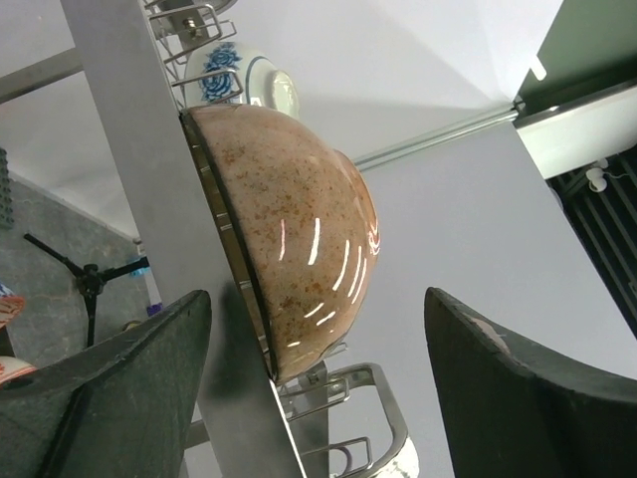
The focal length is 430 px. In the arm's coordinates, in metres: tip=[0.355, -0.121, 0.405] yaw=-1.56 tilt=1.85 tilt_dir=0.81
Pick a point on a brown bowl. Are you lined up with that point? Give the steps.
Brown bowl: at (286, 186)
Spot straight below the gripper: (305, 297)
Gap right in the image ≈ -0.038 m
Gap up in the image ≈ 0.000 m
Image right, in the arm's axes = (cos(yaw), sin(yaw)) = (cos(-1.56), sin(-1.56)) = (0.011, -1.000)
Image up, in the arm's axes = (-sin(yaw), cos(yaw)) = (1.000, 0.011)
Move = gap right × image right + gap up × image up = -0.038 × (0.011, -1.000) + 0.000 × (1.000, 0.011) = (0.000, 0.038) m
Goal = tip + move = (0.355, -0.121) + (0.000, 0.038) = (0.355, -0.083) m
Length of the move = √(0.000² + 0.038²) = 0.038 m
Lined up (within 0.02 m)? 0.038 ≥ 0.02, so no
